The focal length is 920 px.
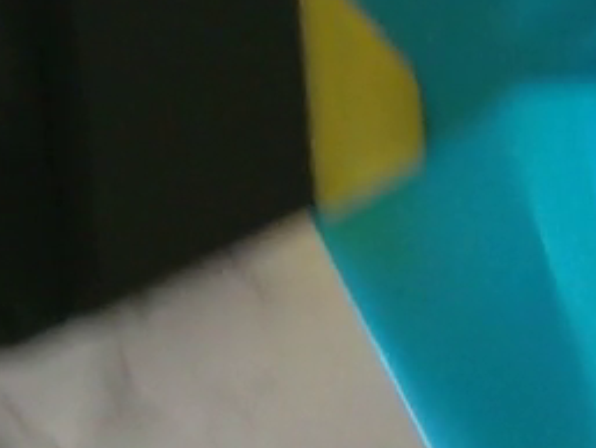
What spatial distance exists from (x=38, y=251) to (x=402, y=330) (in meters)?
0.066

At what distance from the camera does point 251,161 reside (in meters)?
0.128

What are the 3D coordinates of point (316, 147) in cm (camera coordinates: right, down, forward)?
(0.3, -1.1, 13.2)

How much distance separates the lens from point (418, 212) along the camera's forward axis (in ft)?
0.530

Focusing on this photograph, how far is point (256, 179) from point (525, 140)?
0.050m

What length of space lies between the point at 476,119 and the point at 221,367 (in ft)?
0.235

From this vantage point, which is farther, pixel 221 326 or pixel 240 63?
pixel 221 326

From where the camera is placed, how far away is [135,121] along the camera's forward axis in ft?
0.403

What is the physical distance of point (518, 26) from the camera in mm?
155

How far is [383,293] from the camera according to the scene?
6.45 inches

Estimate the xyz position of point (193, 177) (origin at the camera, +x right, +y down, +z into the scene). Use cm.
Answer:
(-1.4, -0.6, 12.5)

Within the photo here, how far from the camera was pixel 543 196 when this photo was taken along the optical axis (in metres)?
0.147

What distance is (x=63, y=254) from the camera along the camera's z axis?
0.125 metres

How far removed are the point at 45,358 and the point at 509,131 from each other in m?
0.125

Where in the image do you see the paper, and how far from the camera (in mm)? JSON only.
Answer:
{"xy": [557, 214], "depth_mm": 146}

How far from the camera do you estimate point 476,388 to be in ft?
0.492

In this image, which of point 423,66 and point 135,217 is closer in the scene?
point 135,217

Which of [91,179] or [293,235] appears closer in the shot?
[91,179]
